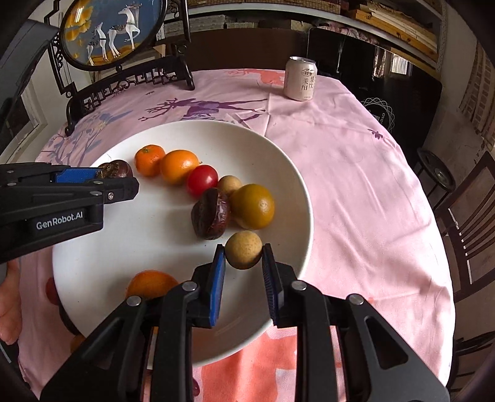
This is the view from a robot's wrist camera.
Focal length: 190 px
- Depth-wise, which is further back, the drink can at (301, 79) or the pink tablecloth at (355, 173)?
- the drink can
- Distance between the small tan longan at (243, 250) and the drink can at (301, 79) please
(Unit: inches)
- 13.8 in
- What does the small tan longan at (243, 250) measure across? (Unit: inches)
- 0.9 in
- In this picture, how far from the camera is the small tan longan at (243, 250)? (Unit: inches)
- 4.4 in
